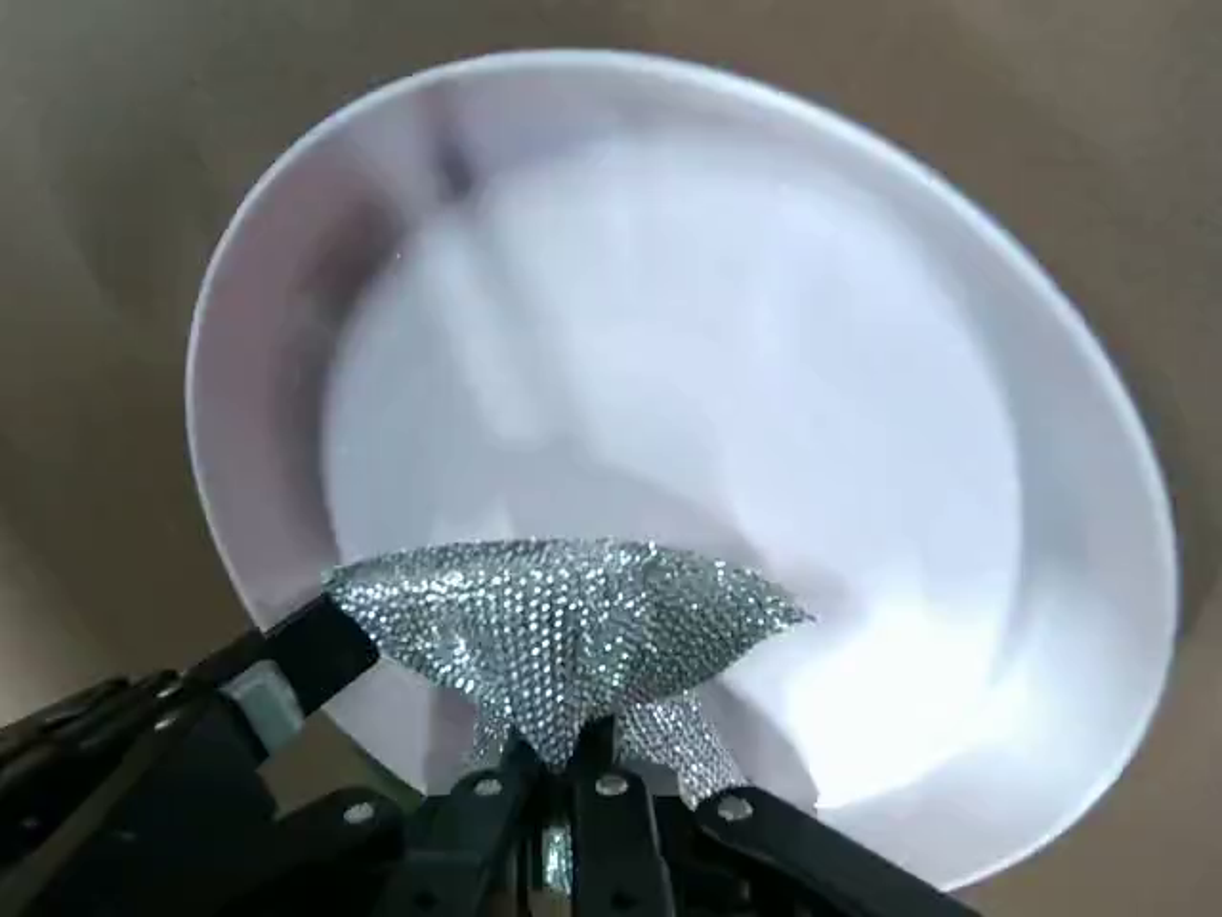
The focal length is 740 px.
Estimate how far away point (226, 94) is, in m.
0.144
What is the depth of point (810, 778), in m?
0.169
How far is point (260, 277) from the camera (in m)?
0.142
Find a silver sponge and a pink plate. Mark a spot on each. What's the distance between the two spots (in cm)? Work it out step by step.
Silver sponge: pixel (556, 621), depth: about 12.3 cm
Pink plate: pixel (762, 384), depth: about 13.1 cm
Gap in the image plane: about 5.4 cm
Depth gap = 13.1 - 12.3 = 0.8 cm
Straight-line distance = sqrt(gap in the image plane^2 + depth gap^2) = sqrt(5.4^2 + 0.8^2) = 5.5 cm
